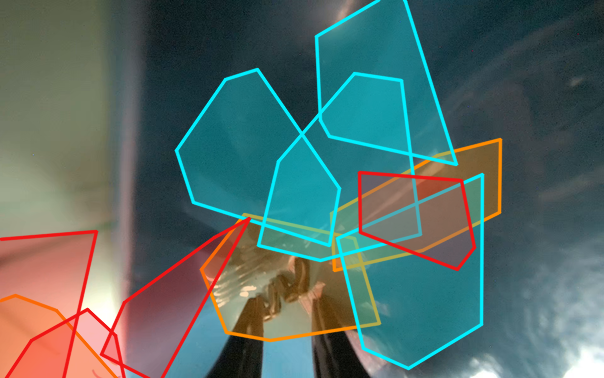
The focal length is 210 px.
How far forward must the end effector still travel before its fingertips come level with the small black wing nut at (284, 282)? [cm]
1.4 centimeters
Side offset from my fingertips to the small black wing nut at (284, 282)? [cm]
left by 0.4 centimeters
